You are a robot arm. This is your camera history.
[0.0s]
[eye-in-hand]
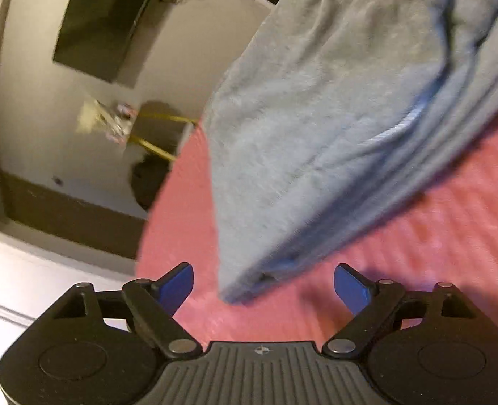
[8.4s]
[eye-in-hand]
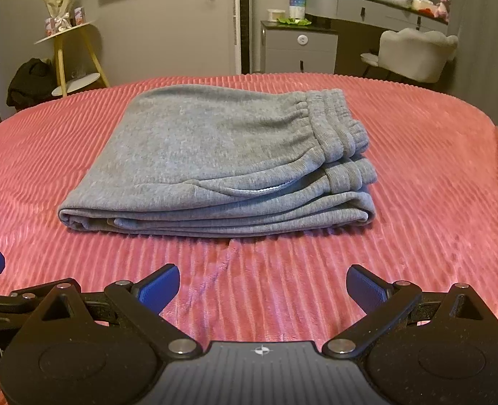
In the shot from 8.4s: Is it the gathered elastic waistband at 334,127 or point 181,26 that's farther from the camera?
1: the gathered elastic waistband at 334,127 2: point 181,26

2: point 181,26

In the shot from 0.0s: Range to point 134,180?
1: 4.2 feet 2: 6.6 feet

2: 6.6 feet

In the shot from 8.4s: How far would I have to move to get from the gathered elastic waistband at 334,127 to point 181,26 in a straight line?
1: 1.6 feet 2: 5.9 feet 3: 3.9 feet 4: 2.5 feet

2: 5.9 feet

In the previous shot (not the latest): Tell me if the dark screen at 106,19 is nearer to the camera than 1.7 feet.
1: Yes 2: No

2: No

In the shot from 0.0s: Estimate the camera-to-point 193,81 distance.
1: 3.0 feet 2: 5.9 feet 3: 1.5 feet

2: 5.9 feet

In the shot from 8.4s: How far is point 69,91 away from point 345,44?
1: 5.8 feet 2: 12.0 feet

1: 5.8 feet

